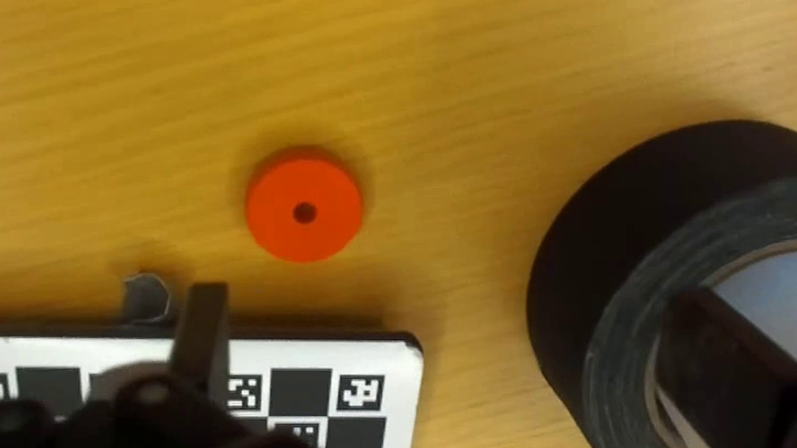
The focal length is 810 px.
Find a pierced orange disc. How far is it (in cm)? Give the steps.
Position in the image: (304, 193)
Edges: (263, 247), (343, 167)
Apparent size = sqrt((343 - 263)**2 + (247 - 167)**2) = 113 px
Actual size ~ 3.6 cm
Depth = focal length * actual size / apparent size = 810 * 3.6 / 113 = 25.8 cm
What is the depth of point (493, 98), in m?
0.251
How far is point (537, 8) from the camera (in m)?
0.241
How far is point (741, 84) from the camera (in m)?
0.255
